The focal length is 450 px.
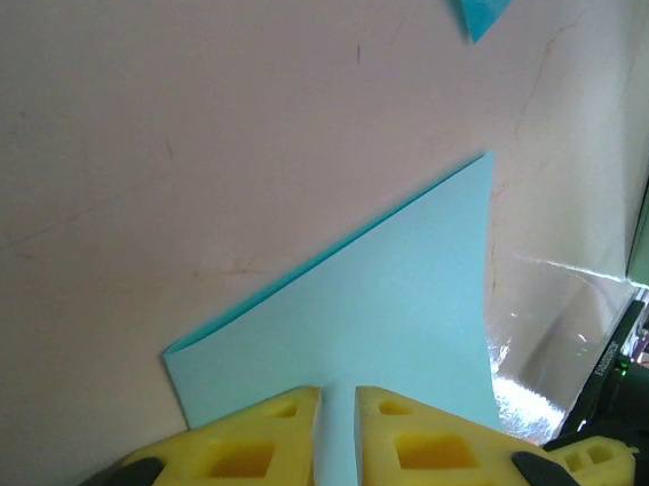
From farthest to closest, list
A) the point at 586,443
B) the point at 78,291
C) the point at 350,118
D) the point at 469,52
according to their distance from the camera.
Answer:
1. the point at 586,443
2. the point at 469,52
3. the point at 350,118
4. the point at 78,291

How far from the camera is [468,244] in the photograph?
13.0cm

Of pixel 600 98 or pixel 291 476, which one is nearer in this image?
pixel 291 476

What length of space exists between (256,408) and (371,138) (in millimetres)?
54

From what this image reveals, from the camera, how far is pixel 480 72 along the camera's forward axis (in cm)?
10.9

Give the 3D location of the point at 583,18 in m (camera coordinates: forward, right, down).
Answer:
(0.149, 0.087, -0.075)

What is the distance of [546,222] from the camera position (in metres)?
0.18

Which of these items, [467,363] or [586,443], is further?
[586,443]

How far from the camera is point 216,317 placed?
0.234ft

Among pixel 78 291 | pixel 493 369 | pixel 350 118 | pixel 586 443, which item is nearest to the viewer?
pixel 78 291

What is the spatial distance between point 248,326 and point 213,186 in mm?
26

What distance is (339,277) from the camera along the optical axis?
91 millimetres

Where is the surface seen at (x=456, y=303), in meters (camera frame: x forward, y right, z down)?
(0.134, 0.039, 0.018)

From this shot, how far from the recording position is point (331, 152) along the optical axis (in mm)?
80

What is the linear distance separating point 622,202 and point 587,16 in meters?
0.16

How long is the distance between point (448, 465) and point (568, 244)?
0.550ft

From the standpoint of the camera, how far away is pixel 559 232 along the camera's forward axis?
0.628 ft

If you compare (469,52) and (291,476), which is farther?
(469,52)

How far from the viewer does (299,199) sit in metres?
0.08

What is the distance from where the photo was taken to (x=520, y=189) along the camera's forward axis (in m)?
0.15

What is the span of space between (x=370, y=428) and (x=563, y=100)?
137 millimetres

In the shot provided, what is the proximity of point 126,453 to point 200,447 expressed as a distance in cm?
1.1

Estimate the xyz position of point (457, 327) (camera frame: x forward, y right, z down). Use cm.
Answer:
(14.0, 4.1, 2.6)
